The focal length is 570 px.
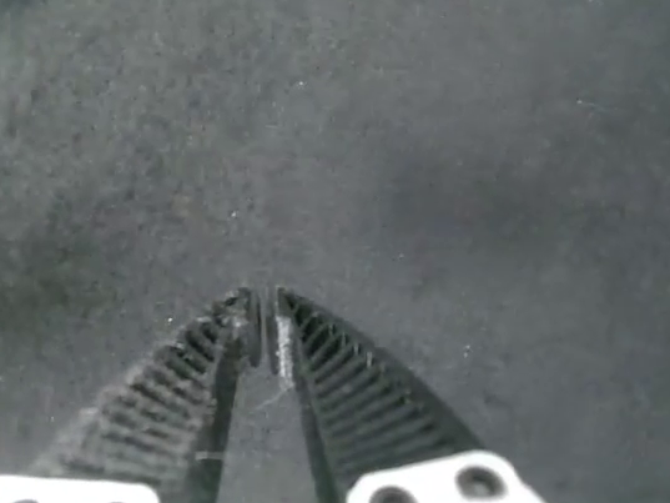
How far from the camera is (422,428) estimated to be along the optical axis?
0.091 meters

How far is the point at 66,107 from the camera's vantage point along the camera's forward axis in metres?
0.155

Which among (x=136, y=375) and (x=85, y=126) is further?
(x=85, y=126)

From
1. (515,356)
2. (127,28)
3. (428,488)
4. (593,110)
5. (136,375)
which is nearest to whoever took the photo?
(428,488)

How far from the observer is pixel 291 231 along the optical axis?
172 millimetres

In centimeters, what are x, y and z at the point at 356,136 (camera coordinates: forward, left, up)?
(16.6, -0.6, 3.4)

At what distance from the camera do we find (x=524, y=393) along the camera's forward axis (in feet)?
0.649

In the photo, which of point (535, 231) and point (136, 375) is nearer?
point (136, 375)

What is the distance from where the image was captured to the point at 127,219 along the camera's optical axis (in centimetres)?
16.6

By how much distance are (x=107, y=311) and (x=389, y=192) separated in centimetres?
9.4

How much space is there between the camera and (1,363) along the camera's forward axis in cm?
17.5

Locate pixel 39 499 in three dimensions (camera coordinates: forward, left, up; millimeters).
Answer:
(74, 39, -32)

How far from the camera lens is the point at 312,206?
0.171 metres

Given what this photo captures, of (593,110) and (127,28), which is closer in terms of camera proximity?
(127,28)

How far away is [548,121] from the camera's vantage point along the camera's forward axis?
0.561 feet

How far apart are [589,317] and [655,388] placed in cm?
3.9

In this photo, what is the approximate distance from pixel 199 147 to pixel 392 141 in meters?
0.057

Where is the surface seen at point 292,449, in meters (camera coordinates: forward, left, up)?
(0.195, 0.014, -0.067)

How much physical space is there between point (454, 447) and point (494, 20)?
123 millimetres

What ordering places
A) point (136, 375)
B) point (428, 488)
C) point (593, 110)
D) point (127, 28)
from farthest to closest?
point (593, 110), point (127, 28), point (136, 375), point (428, 488)

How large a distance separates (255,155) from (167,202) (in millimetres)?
30

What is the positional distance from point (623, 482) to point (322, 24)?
0.625 ft

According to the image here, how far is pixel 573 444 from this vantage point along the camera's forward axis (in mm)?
206
